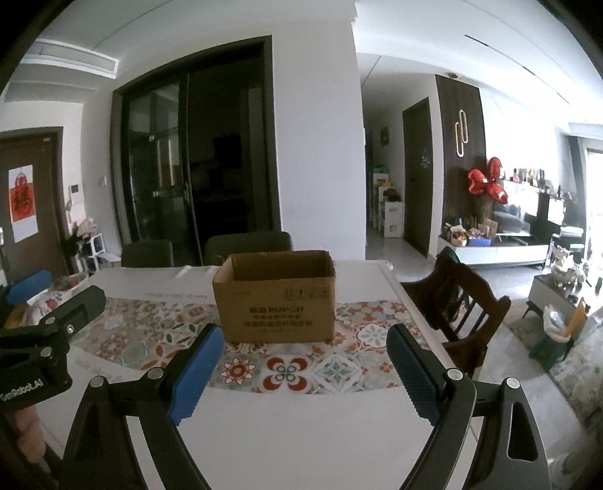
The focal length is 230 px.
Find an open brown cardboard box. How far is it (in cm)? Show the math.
Pixel: (277, 298)
Endpoints: (214, 298), (335, 296)
Apparent size = √((335 - 214)² + (298 - 296)²) = 121 px
Physical size ≈ 22.6 cm
Depth = focal length · physical size / apparent size = 230 · 22.6 / 121 = 43.0 cm
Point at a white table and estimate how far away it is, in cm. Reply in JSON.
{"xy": [302, 434], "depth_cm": 26.2}
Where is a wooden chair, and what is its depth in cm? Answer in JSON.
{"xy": [464, 302], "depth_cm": 58.3}
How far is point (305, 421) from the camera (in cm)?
28.3
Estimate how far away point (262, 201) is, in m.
1.669
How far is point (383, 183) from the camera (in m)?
3.830
